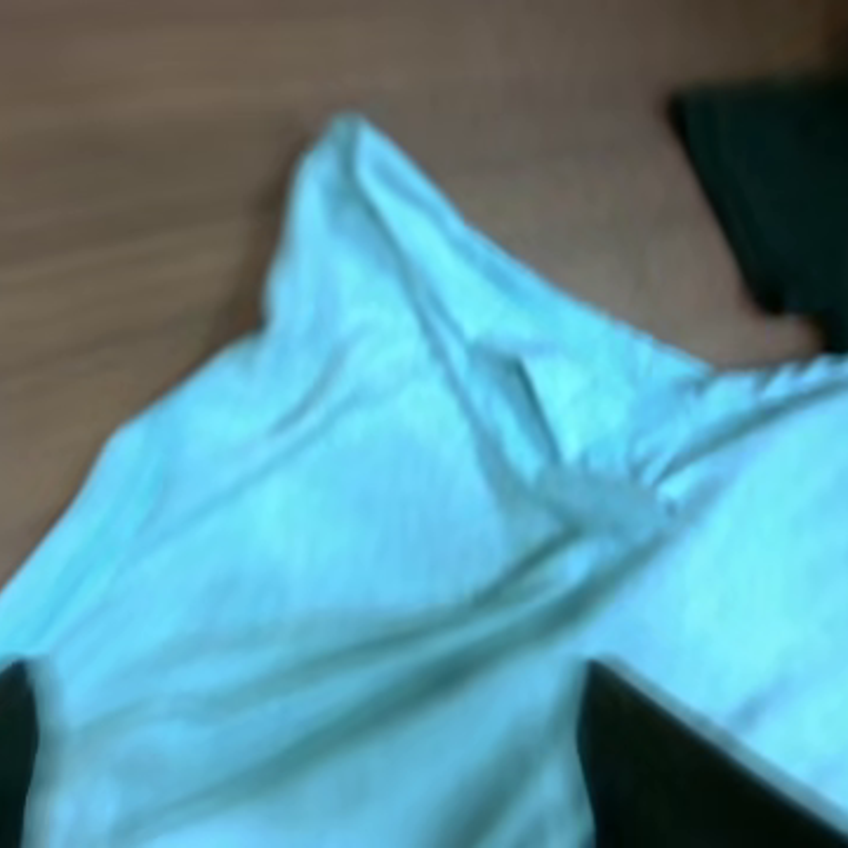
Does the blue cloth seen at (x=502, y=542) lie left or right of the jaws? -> right
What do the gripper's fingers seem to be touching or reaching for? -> Light blue fabric, though contact is unclear.
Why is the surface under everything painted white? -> It isn't white; it's brown.
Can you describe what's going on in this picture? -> A rumpled light blue piece of fabric is spread over a brown surface that looks like wood, with folds running across it. Dark gripper fingers show at the bottom edge, and a black object sits in the upper right. The whole picture is rather blurry.
